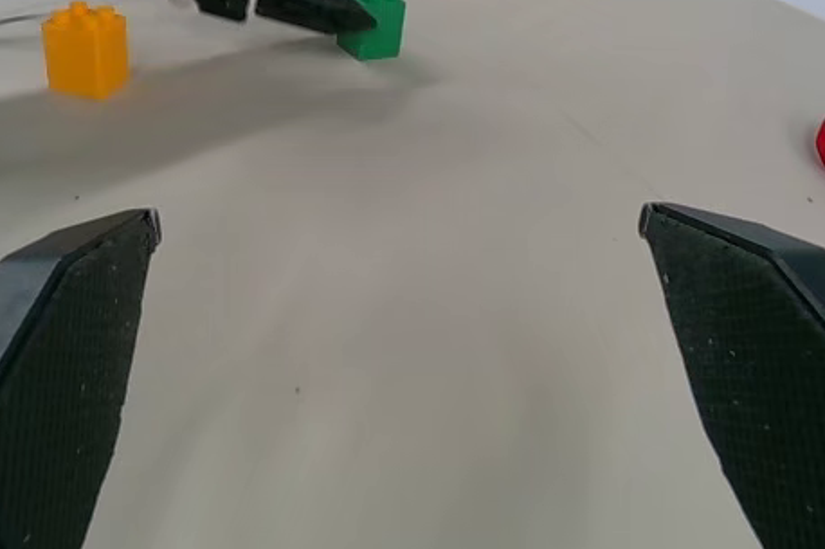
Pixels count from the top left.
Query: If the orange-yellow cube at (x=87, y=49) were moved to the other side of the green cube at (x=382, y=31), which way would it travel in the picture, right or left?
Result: right
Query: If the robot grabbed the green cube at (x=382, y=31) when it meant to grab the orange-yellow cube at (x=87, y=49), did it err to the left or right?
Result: right
